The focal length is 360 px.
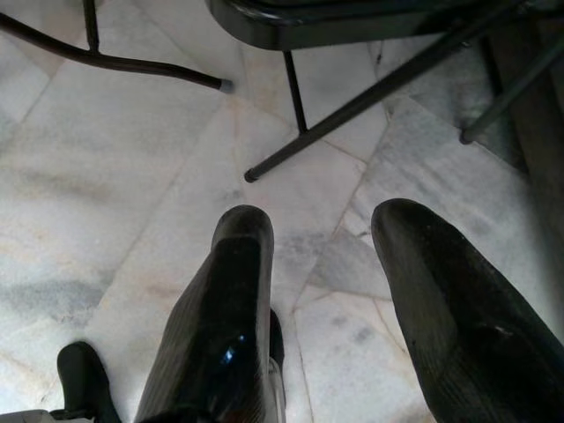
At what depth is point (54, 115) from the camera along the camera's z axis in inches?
27.32

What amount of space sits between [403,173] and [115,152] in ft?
1.823

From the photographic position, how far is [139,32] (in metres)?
0.711

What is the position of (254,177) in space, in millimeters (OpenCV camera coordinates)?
(-54, -58, 650)

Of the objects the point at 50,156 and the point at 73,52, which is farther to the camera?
the point at 50,156

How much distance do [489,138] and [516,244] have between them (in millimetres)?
209

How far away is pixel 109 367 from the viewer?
25.14 inches

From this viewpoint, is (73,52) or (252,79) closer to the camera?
(73,52)

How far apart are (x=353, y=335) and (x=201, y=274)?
62.2cm

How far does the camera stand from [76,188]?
676 mm

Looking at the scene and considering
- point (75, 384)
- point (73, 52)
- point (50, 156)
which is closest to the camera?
point (73, 52)

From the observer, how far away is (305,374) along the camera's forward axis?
63.8cm

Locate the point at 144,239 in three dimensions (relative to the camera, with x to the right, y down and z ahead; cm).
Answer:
(-26.3, 5.7, 66.4)

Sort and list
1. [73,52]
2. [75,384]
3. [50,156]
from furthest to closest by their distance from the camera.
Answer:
[50,156], [75,384], [73,52]

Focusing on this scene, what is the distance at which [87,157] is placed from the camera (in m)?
0.683

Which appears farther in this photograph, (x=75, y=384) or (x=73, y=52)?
(x=75, y=384)

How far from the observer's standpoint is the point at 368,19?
0.982 ft

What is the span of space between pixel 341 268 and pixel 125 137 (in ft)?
1.592

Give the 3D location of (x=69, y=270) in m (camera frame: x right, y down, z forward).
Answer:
(-0.401, 0.115, 0.658)

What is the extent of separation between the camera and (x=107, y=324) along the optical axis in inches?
25.45

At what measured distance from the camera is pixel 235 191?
2.212ft

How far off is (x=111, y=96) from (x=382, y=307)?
2.163ft

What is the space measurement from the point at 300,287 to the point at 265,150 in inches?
10.53
